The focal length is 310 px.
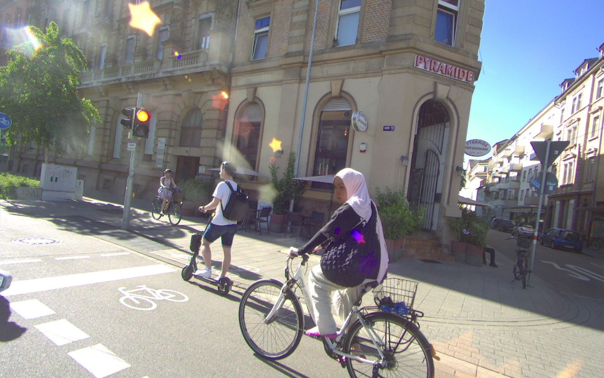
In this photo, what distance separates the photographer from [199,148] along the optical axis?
15.2m

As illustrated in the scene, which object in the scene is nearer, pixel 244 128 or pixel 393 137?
pixel 393 137

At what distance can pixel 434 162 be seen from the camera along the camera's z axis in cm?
1100

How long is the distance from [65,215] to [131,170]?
27.9ft

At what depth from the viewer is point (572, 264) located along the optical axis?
46.4ft

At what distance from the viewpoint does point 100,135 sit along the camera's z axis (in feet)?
64.5

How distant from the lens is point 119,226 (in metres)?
8.98

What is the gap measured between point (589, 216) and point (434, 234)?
968 inches

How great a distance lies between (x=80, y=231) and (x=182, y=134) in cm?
925

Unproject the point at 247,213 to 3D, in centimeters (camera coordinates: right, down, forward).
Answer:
(-85, 23, 474)

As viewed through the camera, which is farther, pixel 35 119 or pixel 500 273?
pixel 35 119

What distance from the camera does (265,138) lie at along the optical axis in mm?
12721

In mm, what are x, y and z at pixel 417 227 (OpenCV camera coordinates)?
(3480, 886, 9424)

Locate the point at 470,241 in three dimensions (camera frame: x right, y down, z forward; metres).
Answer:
(5.51, 1.41, 10.25)

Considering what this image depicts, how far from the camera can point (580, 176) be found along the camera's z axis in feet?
90.9

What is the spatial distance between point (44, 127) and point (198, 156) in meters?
6.10

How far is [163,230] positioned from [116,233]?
1.27m

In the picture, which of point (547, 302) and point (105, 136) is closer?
point (547, 302)

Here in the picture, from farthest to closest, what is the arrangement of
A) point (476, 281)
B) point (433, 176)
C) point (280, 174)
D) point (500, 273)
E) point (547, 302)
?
point (280, 174) → point (433, 176) → point (500, 273) → point (476, 281) → point (547, 302)

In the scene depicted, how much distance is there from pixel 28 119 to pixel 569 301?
18.5 m

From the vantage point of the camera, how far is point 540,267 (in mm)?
12312

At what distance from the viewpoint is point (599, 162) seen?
989 inches

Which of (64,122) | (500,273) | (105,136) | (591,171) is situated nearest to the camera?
(500,273)
